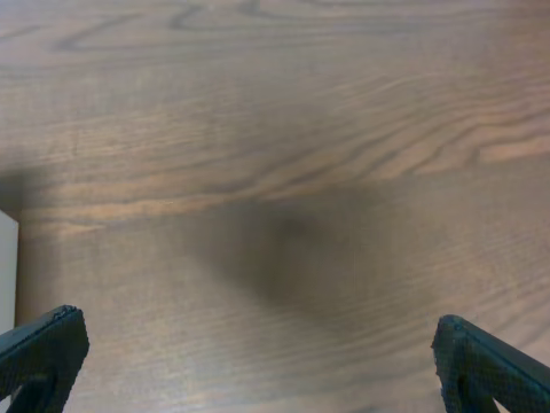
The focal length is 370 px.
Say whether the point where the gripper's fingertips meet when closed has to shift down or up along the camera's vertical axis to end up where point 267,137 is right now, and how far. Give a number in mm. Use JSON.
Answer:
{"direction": "up", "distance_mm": 104}

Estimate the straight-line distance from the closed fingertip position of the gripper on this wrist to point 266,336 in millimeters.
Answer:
207

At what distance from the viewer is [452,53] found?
0.440 meters

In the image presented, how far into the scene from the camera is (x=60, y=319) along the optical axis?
86 mm

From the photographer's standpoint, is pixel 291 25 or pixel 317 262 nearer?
pixel 317 262

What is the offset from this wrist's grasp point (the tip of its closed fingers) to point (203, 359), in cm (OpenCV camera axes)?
(-5.0, 8.2, 18.6)

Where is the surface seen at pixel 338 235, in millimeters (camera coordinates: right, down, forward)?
(56, 26, 332)

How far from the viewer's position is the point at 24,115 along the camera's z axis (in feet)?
1.225

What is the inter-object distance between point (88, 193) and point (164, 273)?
110 mm

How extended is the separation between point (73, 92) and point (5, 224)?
16.9 cm

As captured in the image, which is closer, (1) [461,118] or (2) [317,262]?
(2) [317,262]

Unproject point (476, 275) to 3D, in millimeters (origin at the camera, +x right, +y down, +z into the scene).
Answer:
(170, 59, 322)

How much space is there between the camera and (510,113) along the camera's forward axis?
1.324 feet

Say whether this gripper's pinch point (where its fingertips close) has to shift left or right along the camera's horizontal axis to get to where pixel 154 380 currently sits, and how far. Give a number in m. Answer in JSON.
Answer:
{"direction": "left", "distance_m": 0.085}

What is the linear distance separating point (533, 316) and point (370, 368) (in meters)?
0.142

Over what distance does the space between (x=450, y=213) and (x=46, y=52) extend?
46.8 centimetres

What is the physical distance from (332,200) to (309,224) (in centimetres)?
3.3

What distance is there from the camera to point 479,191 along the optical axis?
35.9 cm

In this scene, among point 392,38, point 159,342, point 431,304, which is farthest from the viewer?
point 392,38

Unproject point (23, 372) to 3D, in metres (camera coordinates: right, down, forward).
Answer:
(-0.050, 0.033, 0.070)

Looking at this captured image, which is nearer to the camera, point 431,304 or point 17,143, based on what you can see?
point 431,304

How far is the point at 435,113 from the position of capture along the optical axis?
0.399 m

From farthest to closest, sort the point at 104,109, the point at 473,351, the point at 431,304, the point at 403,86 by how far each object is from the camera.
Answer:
the point at 403,86
the point at 104,109
the point at 431,304
the point at 473,351

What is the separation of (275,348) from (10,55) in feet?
1.422

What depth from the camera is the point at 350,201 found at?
0.347 m

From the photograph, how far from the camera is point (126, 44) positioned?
425 millimetres

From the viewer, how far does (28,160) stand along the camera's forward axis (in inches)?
13.79
